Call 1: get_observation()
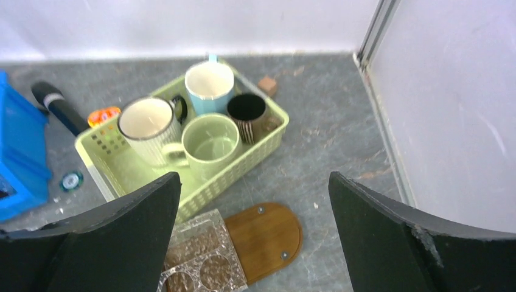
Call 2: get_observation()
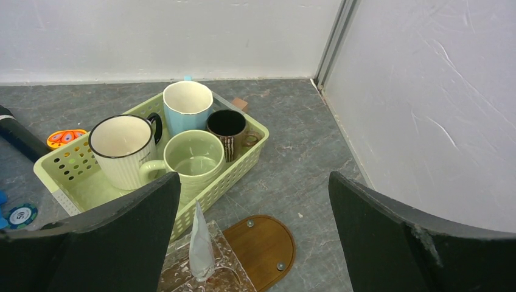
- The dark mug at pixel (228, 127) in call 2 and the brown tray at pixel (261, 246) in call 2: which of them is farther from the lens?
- the dark mug
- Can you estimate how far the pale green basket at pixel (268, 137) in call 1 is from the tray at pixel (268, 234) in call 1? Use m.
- 0.149m
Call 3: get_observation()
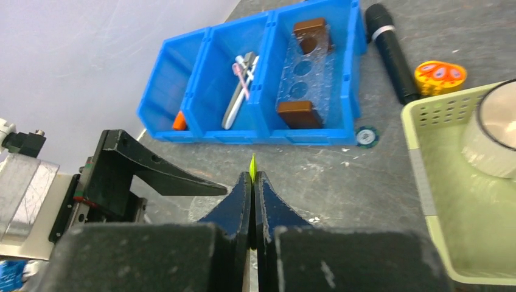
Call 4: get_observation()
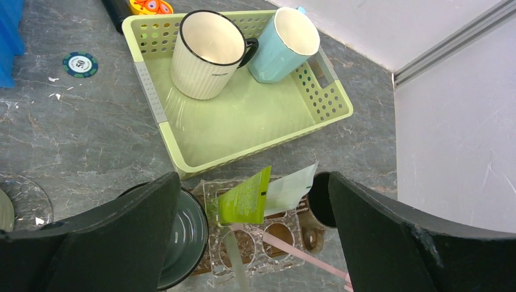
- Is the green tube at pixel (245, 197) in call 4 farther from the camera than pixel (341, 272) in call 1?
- no
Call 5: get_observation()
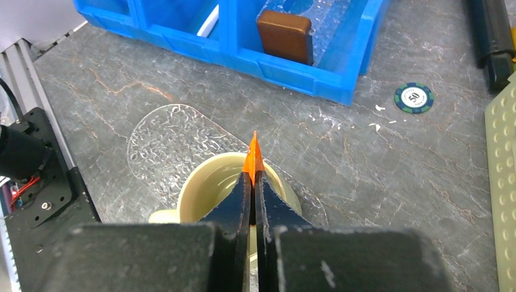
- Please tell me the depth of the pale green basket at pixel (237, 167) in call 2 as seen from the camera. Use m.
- 0.420m
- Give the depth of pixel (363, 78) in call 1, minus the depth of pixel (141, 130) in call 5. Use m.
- 0.226m
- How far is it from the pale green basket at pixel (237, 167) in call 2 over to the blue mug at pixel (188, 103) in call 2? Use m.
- 0.145m
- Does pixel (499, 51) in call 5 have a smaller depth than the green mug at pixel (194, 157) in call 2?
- yes
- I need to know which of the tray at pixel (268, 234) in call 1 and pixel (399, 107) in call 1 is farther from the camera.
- pixel (399, 107) in call 1
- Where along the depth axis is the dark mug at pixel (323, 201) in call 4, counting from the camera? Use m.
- 0.339m
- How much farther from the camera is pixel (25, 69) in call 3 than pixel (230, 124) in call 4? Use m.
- 0.145m
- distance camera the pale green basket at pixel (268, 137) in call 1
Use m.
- 0.418m
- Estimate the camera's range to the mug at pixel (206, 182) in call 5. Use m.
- 0.236m
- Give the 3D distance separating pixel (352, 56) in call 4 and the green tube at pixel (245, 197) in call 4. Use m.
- 0.518m
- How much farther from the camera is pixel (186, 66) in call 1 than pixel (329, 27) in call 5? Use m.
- 0.280m
